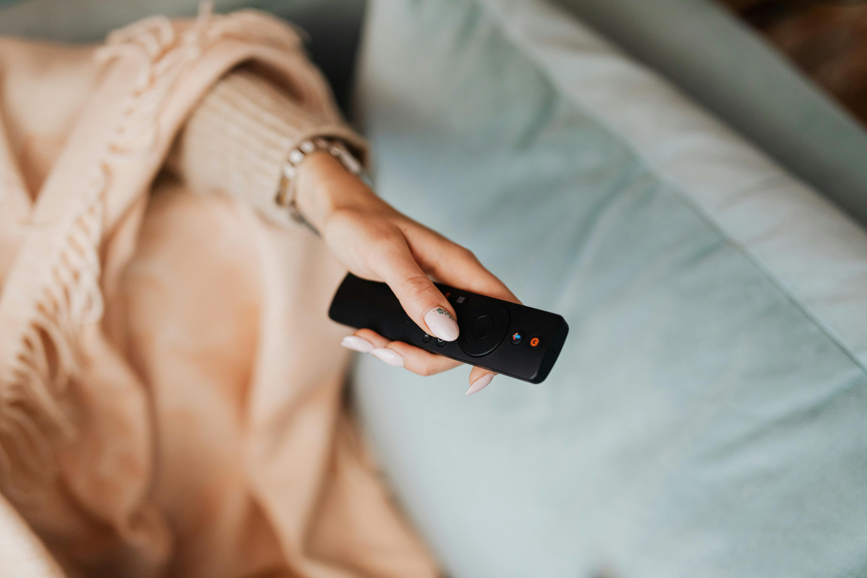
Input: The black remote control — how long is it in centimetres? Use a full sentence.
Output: The length of the black remote control is about 11.6 cm.
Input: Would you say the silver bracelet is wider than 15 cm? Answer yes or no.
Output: no
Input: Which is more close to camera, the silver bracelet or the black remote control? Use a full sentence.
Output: Looking at the silver bracelet and the black remote control, what sits nearer the lens is the black remote control.
